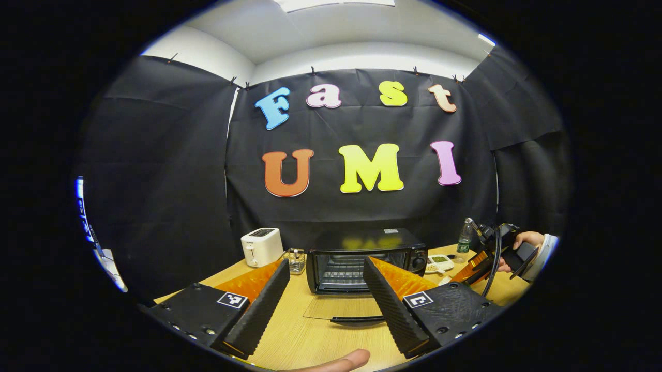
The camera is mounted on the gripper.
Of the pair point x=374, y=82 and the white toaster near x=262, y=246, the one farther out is point x=374, y=82.
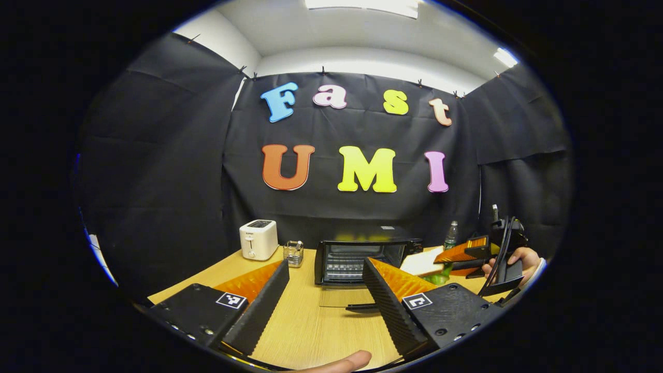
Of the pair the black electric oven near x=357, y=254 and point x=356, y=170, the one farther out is point x=356, y=170.
